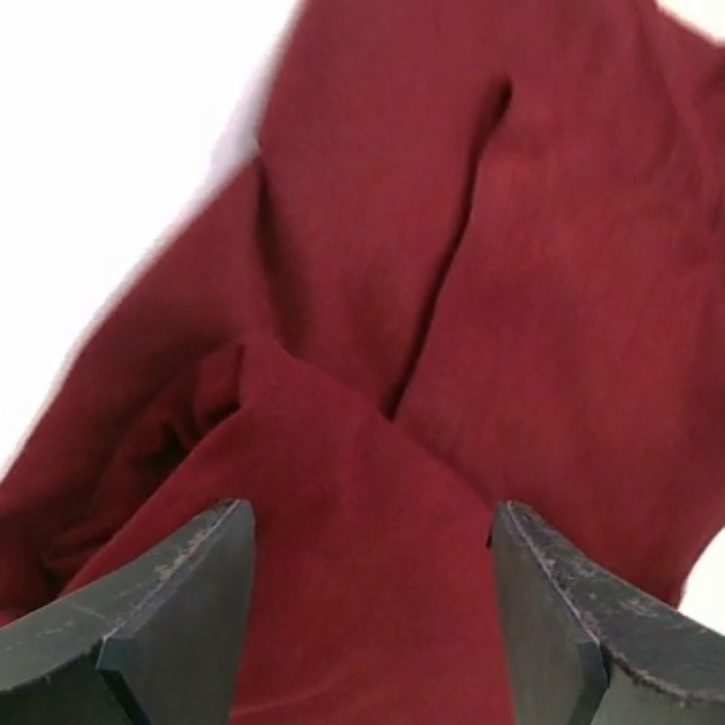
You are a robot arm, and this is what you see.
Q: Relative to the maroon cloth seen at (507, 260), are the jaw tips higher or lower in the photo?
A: lower
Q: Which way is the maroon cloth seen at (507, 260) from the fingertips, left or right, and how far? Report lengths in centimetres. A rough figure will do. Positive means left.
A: -4
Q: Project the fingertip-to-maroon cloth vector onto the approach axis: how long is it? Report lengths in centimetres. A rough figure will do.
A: 10
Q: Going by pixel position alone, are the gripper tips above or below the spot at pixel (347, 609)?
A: above
